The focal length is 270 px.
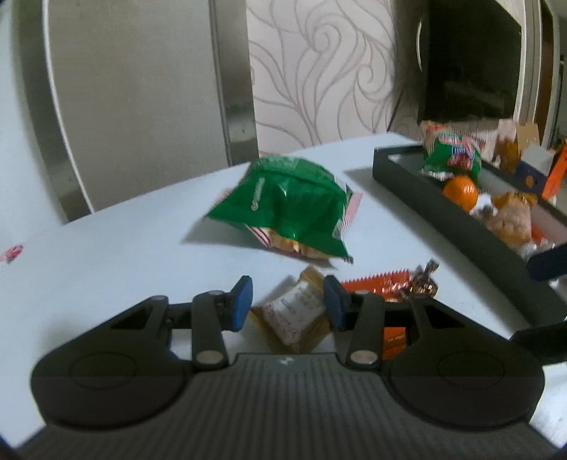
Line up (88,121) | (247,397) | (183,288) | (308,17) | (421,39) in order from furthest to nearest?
1. (421,39)
2. (308,17)
3. (88,121)
4. (183,288)
5. (247,397)

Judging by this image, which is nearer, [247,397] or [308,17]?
[247,397]

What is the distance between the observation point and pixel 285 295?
16.4cm

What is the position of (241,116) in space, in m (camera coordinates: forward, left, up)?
(0.424, 0.079, 0.173)

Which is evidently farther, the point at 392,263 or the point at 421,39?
the point at 421,39

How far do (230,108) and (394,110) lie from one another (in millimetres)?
478

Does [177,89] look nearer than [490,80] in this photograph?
Yes

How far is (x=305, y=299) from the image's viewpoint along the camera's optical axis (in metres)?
0.16

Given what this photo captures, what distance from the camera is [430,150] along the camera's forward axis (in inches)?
11.64

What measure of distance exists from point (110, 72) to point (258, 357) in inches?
17.15

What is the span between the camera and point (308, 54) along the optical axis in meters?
0.47

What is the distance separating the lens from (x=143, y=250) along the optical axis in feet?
0.79

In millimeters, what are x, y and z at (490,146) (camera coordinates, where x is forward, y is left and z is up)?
(1051, -1075, 377)

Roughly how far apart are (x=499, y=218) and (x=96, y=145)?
1.862ft

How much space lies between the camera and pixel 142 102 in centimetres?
34.1

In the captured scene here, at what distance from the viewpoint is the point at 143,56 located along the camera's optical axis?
0.992 feet

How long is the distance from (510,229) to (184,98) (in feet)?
1.58

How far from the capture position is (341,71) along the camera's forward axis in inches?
20.57

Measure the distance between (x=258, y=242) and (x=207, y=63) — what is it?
1.017 ft

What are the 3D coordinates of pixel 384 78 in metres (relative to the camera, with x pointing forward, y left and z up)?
(0.580, -0.251, 0.361)

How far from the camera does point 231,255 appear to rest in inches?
9.23

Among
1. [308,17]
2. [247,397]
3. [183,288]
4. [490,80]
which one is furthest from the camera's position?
[490,80]

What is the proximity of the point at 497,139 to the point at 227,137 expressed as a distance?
146.4cm
